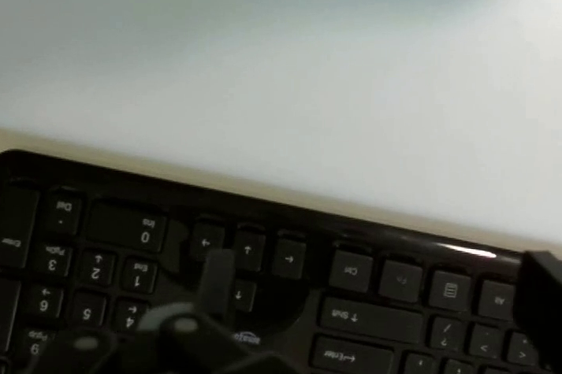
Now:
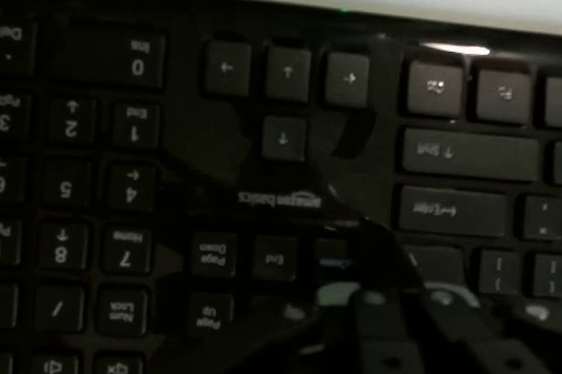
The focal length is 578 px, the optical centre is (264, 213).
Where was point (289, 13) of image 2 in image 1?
[255, 207]
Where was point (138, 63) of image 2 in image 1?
[145, 234]
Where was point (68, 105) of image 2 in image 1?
[95, 257]
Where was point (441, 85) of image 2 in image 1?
[355, 269]
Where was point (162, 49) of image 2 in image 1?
[163, 225]
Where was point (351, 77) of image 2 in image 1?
[290, 258]
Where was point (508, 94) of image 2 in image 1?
[404, 281]
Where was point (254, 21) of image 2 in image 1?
[229, 210]
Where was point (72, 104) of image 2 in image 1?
[98, 257]
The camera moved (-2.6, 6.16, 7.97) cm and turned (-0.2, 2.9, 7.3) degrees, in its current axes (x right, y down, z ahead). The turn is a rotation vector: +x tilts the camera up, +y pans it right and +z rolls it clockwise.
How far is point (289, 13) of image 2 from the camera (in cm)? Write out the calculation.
In image 1: (255, 207)
Lens distortion: small
Corrected for the turn = (255, 207) rotated by (0.2, -2.9, -7.3) degrees = (225, 208)
Parallax in y = 208 - 13 = 195 px
Pixels from centre = 208 - 213 = -5 px
Depth = (focal length * move down - pixels from centre * move ahead) / parallax = (578 * 6.16 - (-5) * 7.97) / 195 = (3560.48 - (-39.85)) / 195 = 3600.33 / 195 = 18.5 cm
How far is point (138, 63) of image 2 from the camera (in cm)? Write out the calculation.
In image 1: (145, 234)
Lens distortion: small
Corrected for the turn = (145, 234) rotated by (0.2, -2.9, -7.3) degrees = (118, 249)
Parallax in y = 249 - 63 = 186 px
Pixels from centre = 249 - 213 = 36 px
Depth = (focal length * move down - pixels from centre * move ahead) / parallax = (578 * 6.16 - 36 * 7.97) / 186 = (3560.48 - 286.92) / 186 = 3273.56 / 186 = 17.6 cm
